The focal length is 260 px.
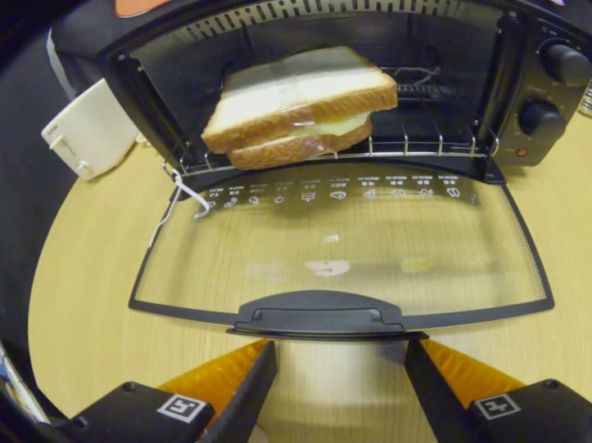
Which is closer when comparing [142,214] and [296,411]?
[296,411]

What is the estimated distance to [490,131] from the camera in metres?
0.153

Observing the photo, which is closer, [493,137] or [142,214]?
[493,137]

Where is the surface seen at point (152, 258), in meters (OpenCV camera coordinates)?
(-0.137, 0.036, 0.219)

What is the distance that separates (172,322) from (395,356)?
16.7cm

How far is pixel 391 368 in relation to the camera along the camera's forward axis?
12.9cm

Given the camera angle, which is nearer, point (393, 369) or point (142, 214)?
point (393, 369)

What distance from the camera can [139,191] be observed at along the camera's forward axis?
29.0cm

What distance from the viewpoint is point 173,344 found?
16.7 cm

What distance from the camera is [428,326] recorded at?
0.130 meters

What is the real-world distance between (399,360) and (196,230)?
0.650 feet

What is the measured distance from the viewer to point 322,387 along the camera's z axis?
0.131 metres

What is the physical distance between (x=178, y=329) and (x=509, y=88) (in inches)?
12.63

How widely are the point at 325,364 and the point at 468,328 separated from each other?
95mm

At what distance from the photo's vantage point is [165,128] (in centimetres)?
19.4

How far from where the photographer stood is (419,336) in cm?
12.3

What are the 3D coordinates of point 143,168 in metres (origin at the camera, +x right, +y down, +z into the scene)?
(-0.221, -0.089, 0.324)

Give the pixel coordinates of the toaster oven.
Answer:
(335, 80)
